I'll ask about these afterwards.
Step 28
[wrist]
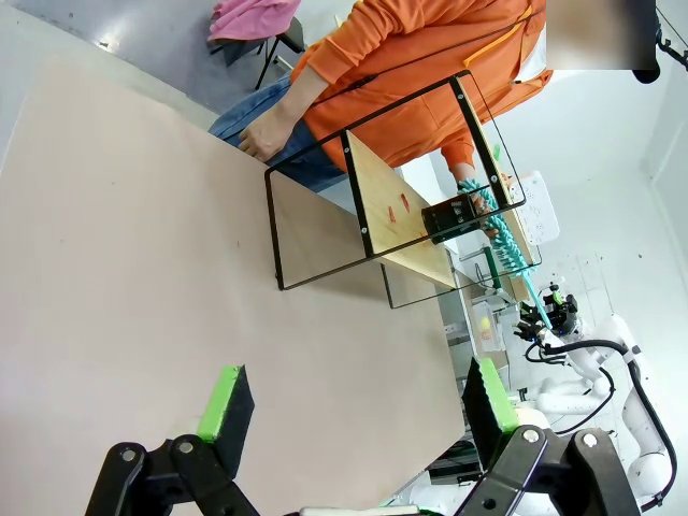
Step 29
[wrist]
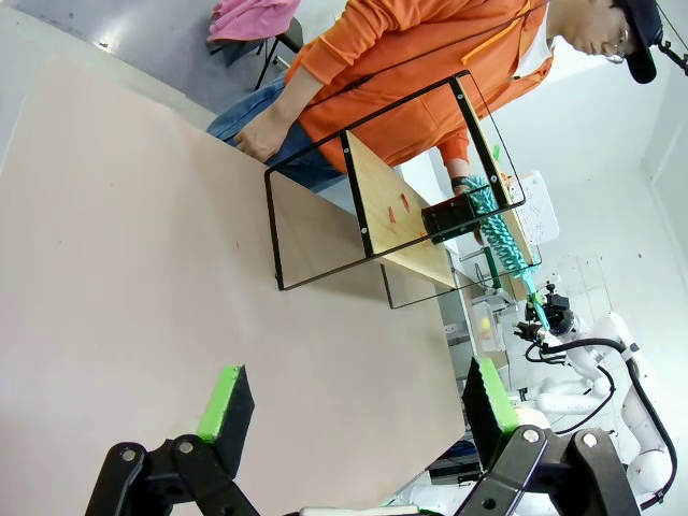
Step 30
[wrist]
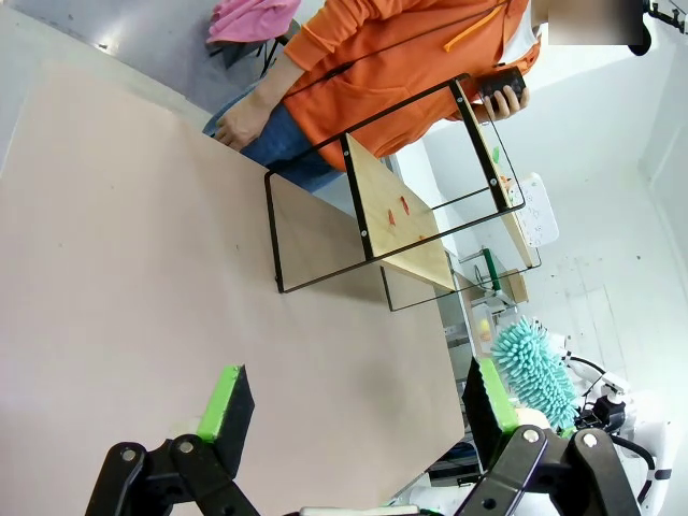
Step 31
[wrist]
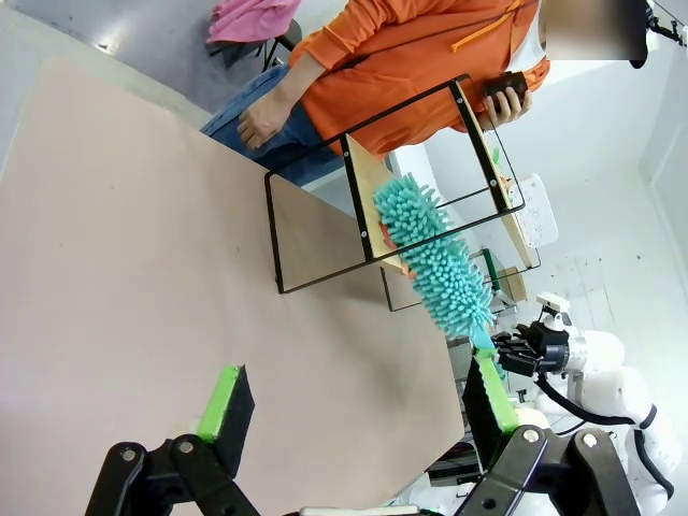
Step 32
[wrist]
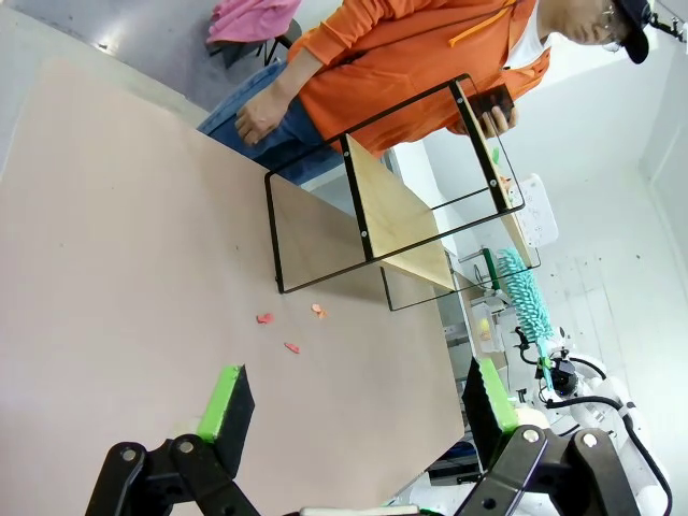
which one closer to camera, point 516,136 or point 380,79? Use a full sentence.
In the comparison between point 516,136 and point 380,79, the closer to the camera is point 380,79.
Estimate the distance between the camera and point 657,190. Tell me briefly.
In camera coordinates, point 657,190 has a depth of 109.1 inches.
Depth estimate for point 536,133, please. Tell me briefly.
From the lens, point 536,133 is about 97.7 inches away.
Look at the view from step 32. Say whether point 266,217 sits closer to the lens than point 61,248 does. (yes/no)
No.
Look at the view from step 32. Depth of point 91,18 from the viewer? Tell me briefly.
The distance between the lens and point 91,18 is 45.4 inches.
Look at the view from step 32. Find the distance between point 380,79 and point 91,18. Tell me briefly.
The straight-line distance between point 380,79 and point 91,18 is 59.2 inches.
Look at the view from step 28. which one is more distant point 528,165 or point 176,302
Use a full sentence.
Of point 528,165 and point 176,302, the one with the larger depth is point 528,165.
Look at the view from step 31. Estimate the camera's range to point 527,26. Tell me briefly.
The range from the camera to point 527,26 is 23.2 inches.
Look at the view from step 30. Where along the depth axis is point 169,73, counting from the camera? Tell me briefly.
The camera sees point 169,73 at a depth of 61.9 inches.
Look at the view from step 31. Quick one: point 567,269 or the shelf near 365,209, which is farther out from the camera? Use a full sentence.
When the shelf near 365,209 and point 567,269 are compared by camera distance, the farther is point 567,269.
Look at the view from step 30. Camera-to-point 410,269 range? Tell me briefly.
The image puts point 410,269 at a depth of 24.2 inches.
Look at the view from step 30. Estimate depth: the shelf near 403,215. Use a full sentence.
The distance from the camera to the shelf near 403,215 is 25.9 inches.
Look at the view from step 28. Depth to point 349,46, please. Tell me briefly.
The distance between the lens and point 349,46 is 22.0 inches.
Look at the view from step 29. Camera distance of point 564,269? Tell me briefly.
Looking through the camera, point 564,269 is about 122.1 inches away.
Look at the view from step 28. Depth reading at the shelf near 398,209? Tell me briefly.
The shelf near 398,209 is at a depth of 24.9 inches.
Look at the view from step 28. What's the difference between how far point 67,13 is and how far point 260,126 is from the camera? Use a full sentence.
The depth of point 67,13 exceeds that of point 260,126 by 15.2 inches.
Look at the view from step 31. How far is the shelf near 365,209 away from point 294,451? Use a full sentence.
As the crow flies, the shelf near 365,209 to point 294,451 is 13.2 inches.
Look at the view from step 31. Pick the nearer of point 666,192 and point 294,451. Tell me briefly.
Depth-wise, of point 666,192 and point 294,451, the nearer is point 294,451.
